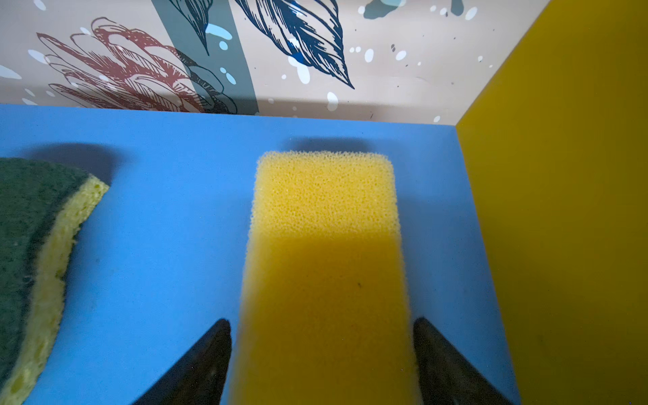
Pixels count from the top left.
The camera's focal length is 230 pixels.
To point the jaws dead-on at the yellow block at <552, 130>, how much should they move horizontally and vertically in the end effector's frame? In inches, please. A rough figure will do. right by 4 inches, up by 3 inches
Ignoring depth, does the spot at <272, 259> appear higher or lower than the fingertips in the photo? higher
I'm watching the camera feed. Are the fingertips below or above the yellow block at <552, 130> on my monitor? below
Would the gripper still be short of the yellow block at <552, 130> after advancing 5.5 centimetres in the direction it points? no
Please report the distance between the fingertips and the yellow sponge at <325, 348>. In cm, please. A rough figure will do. 1 centimetre
